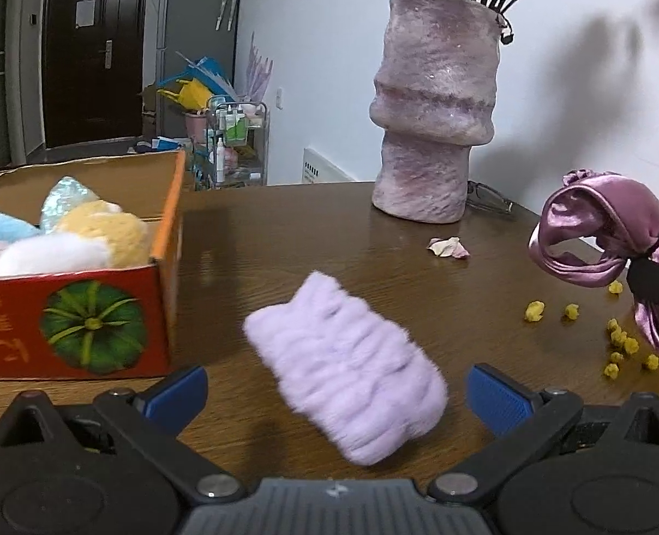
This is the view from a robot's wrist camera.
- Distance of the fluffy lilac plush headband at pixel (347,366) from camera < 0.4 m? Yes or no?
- yes
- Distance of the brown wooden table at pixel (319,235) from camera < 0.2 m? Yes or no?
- no
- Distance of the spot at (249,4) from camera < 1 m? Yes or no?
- no
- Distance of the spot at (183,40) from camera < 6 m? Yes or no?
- yes
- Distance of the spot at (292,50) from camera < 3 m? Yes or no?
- yes
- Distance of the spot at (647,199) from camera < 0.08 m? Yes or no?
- no
